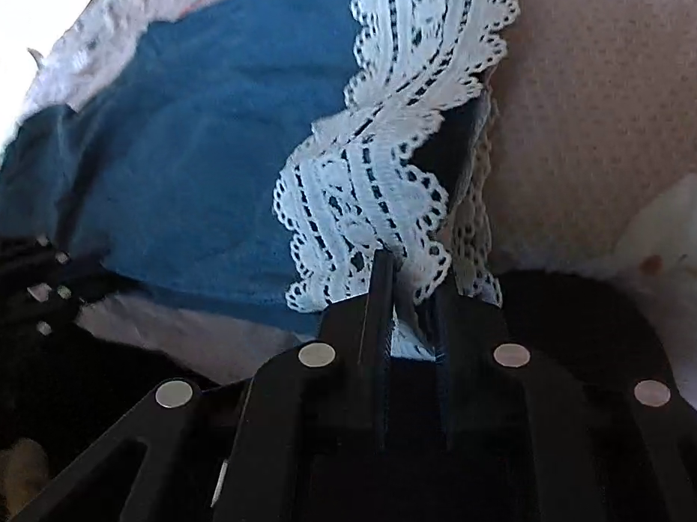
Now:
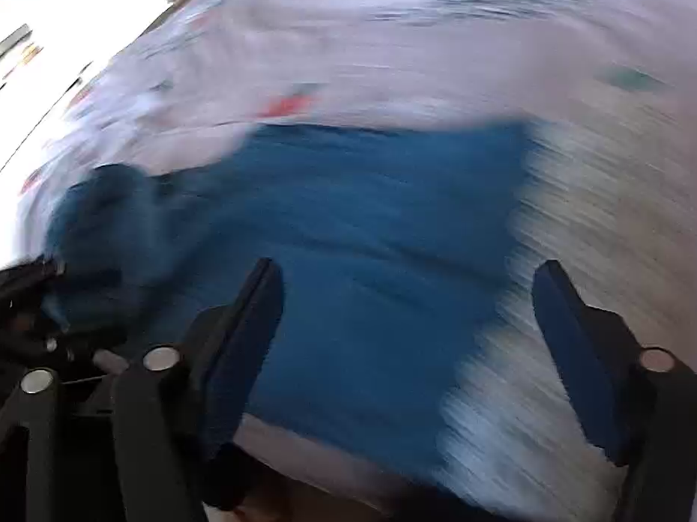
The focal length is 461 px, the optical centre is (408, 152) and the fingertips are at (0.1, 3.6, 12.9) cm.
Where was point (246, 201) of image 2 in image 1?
[125, 89]
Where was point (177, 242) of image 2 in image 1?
[78, 150]
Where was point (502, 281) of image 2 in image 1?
[348, 70]
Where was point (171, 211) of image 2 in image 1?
[74, 125]
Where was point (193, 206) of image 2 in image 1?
[90, 114]
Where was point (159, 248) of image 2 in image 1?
[67, 162]
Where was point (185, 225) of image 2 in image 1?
[84, 132]
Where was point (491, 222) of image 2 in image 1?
[338, 21]
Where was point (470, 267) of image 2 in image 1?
[311, 64]
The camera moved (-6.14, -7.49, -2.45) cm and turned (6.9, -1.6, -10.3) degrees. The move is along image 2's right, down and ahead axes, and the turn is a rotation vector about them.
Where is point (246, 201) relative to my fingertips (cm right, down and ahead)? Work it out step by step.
Match in image 1: (125, 89)
Lens distortion: too large to triangulate
Estimated depth: about 30.7 cm
Right of the camera: about -11.3 cm
Down from the camera: about 3.4 cm
Offset = (right, down, depth) - fingertips = (-11.3, 3.4, 30.7) - (0.1, 3.6, 12.9) = (-11.4, -0.2, 17.8) cm
Between the fingers? no
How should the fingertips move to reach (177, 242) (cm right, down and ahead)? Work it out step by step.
Match in image 1: (78, 150)
Lens distortion: too large to triangulate
Estimated depth: about 30.2 cm
Right of the camera: about -16.9 cm
Down from the camera: about 6.6 cm
Offset = (right, down, depth) - fingertips = (-16.9, 6.6, 30.2) - (0.1, 3.6, 12.9) = (-17.0, 3.0, 17.3) cm
Between the fingers? no
